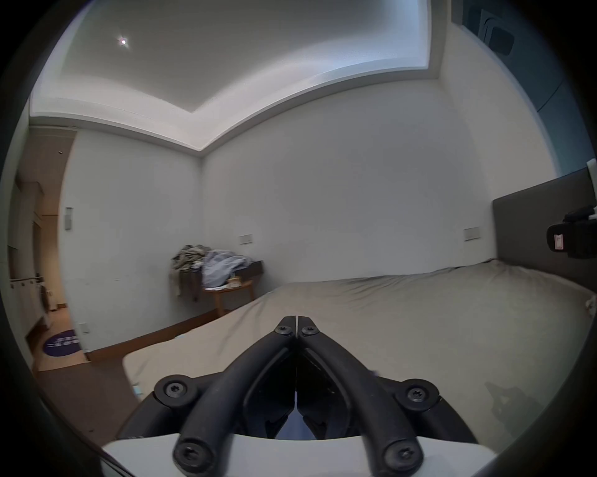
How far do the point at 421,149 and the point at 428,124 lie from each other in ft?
0.963

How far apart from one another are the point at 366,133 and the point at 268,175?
3.496 feet

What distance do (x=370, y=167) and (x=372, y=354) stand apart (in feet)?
4.512

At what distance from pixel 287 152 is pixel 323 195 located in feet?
2.044

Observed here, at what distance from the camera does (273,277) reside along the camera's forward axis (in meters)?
1.790

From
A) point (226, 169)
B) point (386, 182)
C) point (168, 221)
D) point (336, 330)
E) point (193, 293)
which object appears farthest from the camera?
point (226, 169)

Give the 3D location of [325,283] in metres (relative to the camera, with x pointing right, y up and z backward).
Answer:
(0.230, -0.374, -1.474)

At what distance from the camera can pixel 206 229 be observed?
7.302 ft

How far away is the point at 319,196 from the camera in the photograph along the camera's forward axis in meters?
1.551

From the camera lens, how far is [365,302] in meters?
0.906

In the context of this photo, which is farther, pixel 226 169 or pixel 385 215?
pixel 226 169

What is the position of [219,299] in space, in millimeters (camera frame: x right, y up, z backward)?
(-596, -451, -1208)

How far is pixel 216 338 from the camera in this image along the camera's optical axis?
66.5 centimetres

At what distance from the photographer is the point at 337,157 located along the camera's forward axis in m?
1.465

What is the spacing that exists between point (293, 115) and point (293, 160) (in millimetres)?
570

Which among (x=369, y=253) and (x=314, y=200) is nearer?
(x=369, y=253)

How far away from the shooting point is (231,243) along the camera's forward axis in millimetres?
2020

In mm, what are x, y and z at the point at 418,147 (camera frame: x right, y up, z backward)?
(1012, 789, -1148)

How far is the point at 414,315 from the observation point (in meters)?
0.614

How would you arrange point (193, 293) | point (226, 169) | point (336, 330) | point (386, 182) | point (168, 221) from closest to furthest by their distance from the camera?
1. point (336, 330)
2. point (386, 182)
3. point (193, 293)
4. point (168, 221)
5. point (226, 169)

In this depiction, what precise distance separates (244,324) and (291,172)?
1.397 m

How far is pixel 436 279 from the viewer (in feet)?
3.120
